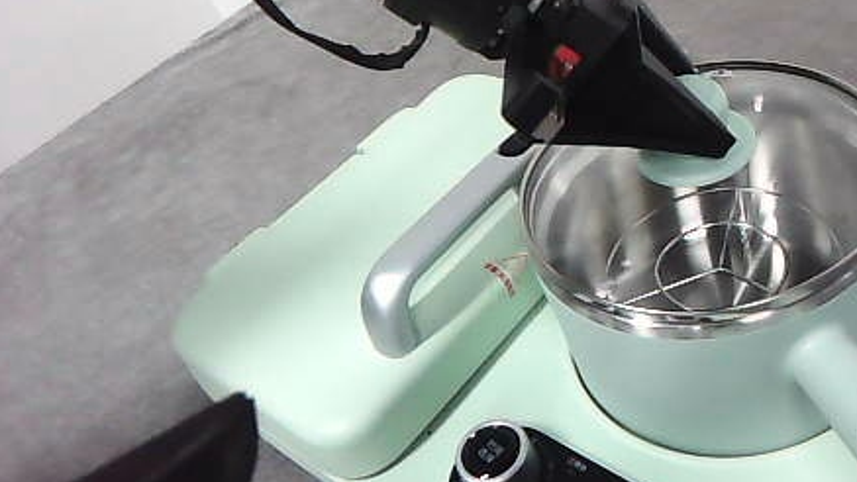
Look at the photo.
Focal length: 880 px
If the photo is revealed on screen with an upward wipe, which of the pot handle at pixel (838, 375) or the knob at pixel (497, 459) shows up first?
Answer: The knob.
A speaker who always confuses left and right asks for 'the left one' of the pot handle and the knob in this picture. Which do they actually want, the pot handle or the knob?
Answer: The pot handle.
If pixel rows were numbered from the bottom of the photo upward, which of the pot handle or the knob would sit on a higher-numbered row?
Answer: The pot handle.
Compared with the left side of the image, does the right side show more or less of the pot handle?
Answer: More.
